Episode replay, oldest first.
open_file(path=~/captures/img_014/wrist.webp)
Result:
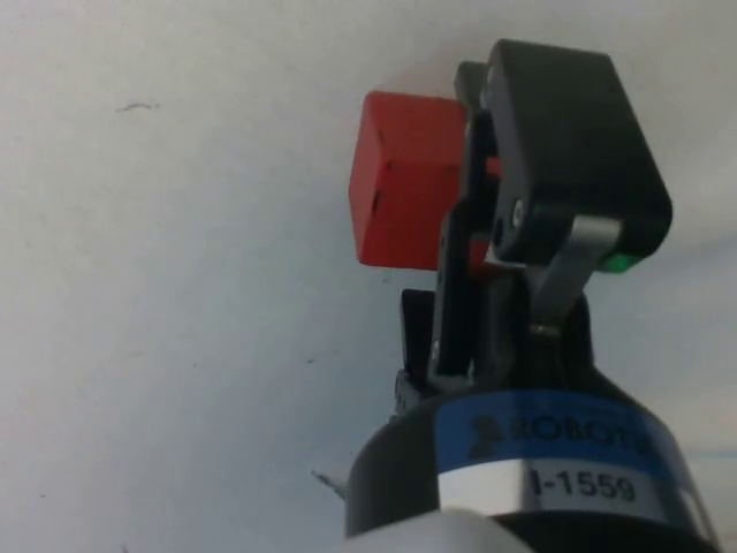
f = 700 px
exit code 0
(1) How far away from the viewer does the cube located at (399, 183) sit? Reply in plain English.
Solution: From the lens, the cube located at (399, 183) is about 0.237 meters away.
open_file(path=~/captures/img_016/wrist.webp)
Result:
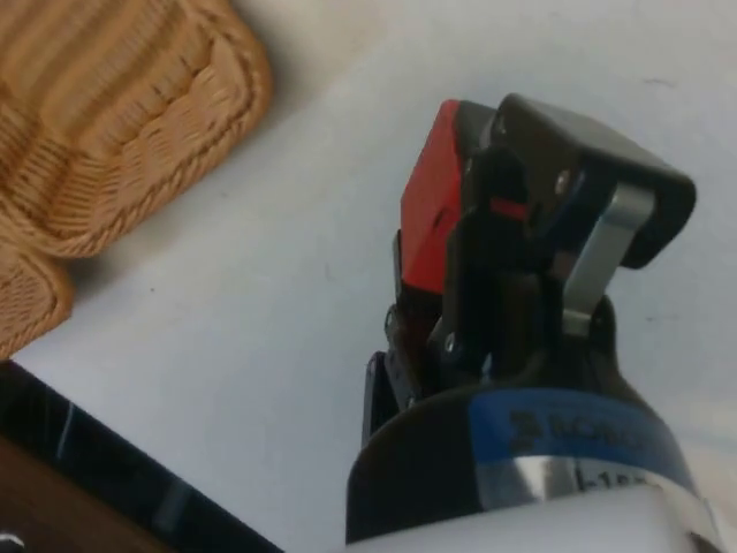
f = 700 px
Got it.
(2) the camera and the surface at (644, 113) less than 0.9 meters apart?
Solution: Yep.
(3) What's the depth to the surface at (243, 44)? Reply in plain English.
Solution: Seen from the camera, the surface at (243, 44) lies at a depth of 0.312 meters.
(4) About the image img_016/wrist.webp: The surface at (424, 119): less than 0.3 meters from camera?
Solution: Nope.
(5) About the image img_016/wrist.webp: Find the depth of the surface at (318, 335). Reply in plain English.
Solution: Along the camera's viewing axis, the surface at (318, 335) is 0.510 meters out.
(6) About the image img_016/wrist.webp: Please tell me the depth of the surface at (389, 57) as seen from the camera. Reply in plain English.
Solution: From the lens, the surface at (389, 57) is about 0.364 meters away.
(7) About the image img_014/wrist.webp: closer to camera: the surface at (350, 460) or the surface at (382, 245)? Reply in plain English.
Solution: Depth-wise, of the surface at (350, 460) and the surface at (382, 245), the nearer is the surface at (382, 245).
